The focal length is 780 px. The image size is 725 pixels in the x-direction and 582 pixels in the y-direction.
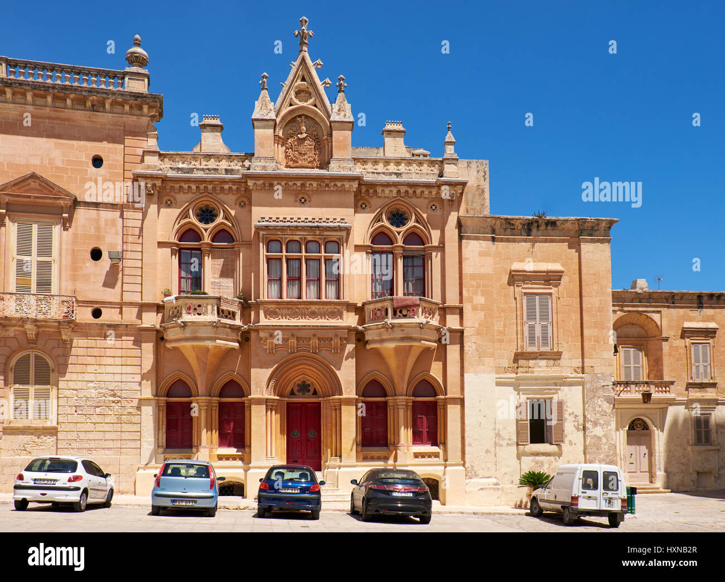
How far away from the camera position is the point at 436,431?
2927 cm

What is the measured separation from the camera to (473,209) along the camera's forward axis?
31188 mm

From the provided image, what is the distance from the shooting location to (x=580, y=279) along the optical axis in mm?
30766

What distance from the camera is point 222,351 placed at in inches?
1110

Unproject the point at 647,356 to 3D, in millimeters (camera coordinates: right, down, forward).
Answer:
(14170, 3248, 38594)

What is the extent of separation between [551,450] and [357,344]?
332 inches

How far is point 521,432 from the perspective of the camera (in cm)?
2959

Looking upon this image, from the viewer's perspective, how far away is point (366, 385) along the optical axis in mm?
29234

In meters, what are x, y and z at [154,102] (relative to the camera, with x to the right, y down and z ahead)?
(-7.82, -7.08, 29.11)

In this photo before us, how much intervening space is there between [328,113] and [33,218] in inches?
456

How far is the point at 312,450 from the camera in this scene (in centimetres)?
2878

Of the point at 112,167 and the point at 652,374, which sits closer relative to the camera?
the point at 112,167

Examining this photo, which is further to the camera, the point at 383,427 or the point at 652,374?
the point at 652,374

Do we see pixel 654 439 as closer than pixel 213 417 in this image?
No

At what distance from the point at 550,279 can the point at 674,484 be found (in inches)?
514

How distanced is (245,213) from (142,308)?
5191mm

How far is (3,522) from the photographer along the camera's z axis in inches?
702

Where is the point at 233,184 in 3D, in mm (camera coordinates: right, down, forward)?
(-4878, -4003, 29297)

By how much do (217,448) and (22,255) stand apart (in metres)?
9.85

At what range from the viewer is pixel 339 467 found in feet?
91.5

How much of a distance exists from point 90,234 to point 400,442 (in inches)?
541
